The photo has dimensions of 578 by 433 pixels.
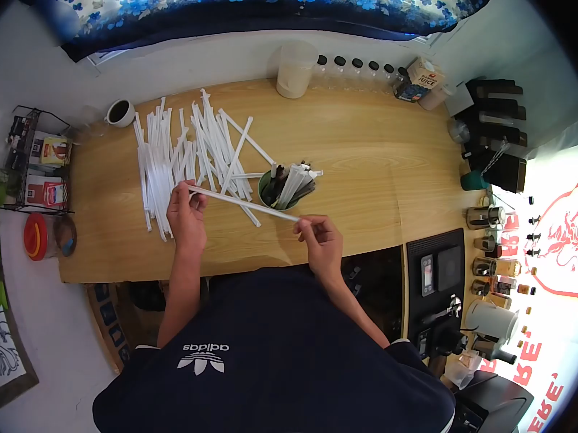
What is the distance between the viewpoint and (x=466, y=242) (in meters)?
0.632

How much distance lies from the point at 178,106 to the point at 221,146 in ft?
0.667

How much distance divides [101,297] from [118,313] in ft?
0.425

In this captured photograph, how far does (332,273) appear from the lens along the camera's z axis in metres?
0.397

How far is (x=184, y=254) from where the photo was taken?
1.169ft

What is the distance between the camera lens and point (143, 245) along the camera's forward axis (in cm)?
50.0

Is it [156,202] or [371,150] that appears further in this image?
[371,150]

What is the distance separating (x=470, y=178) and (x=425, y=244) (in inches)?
14.47

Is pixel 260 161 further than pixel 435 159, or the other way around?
pixel 435 159

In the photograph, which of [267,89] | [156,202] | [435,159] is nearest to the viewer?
[156,202]

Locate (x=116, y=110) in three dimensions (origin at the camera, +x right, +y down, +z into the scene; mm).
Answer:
(-497, -324, 446)

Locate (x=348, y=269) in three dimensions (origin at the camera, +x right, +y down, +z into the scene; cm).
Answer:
(38.1, 33.3, 135.6)

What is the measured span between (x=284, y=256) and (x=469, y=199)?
0.739 m

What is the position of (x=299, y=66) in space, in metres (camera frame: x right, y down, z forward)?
(0.033, -0.375, 0.461)

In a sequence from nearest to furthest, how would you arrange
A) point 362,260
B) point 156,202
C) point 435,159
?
point 156,202
point 435,159
point 362,260

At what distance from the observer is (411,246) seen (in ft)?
1.935

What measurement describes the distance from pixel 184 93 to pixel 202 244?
18.59 inches

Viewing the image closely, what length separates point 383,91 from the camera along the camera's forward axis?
2.065 ft

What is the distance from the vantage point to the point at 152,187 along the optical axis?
499mm

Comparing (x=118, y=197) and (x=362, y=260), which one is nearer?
(x=118, y=197)

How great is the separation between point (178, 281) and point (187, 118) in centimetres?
44.1

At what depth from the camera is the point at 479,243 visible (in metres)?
0.642

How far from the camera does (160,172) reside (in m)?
0.498
